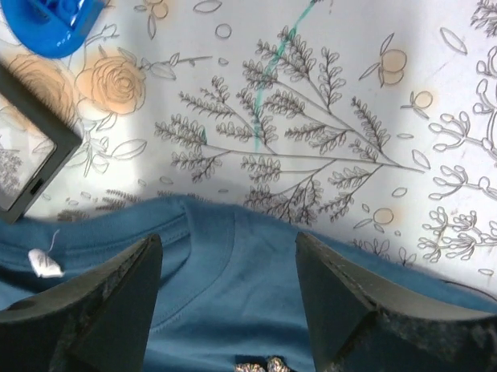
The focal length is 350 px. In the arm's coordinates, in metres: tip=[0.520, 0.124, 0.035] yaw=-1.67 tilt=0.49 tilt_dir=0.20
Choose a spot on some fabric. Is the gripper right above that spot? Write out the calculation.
Fabric: pixel (230, 321)
Where the gripper would land: (234, 218)
Gap right in the picture ≈ -0.004 m
Gap up in the picture ≈ -0.071 m
Picture right, in the arm's axes = (cos(yaw), sin(yaw)) = (cos(-1.67), sin(-1.67)) = (-0.099, -0.995)
Picture up, in the arm's axes = (-sin(yaw), cos(yaw)) = (0.995, -0.099)
Move = gap right * picture right + gap up * picture up = -0.004 * (-0.099, -0.995) + (-0.071) * (0.995, -0.099) = (-0.070, 0.011) m
Target = tip + move = (0.520, 0.124) + (-0.070, 0.011) = (0.450, 0.135) m
Distance to move = sqrt((-0.070)^2 + 0.011^2) = 0.071 m
Lined up (within 0.02 m)? 0.071 >= 0.02, so no
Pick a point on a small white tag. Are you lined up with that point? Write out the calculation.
Small white tag: pixel (45, 266)
Where the gripper would land: (234, 218)
Gap right in the picture ≈ -0.097 m
Gap up in the picture ≈ -0.027 m
Picture right, in the arm's axes = (cos(yaw), sin(yaw)) = (cos(-1.67), sin(-1.67)) = (-0.099, -0.995)
Picture up, in the arm's axes = (-sin(yaw), cos(yaw)) = (0.995, -0.099)
Move = gap right * picture right + gap up * picture up = -0.097 * (-0.099, -0.995) + (-0.027) * (0.995, -0.099) = (-0.017, 0.099) m
Target = tip + move = (0.520, 0.124) + (-0.017, 0.099) = (0.503, 0.223) m
Distance to move = sqrt((-0.017)^2 + 0.099^2) = 0.100 m
Lined up (within 0.02 m)? 0.100 >= 0.02, so no
